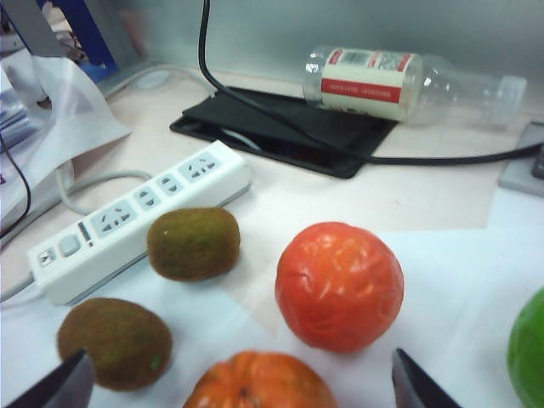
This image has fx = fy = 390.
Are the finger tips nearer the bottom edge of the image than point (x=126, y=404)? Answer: No.
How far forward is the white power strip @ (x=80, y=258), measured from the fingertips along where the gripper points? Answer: 6.8in.
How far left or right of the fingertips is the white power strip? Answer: Left: 5.9in.
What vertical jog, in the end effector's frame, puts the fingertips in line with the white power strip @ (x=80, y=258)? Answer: Down: 4.6in.
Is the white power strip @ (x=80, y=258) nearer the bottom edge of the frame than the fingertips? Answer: No.
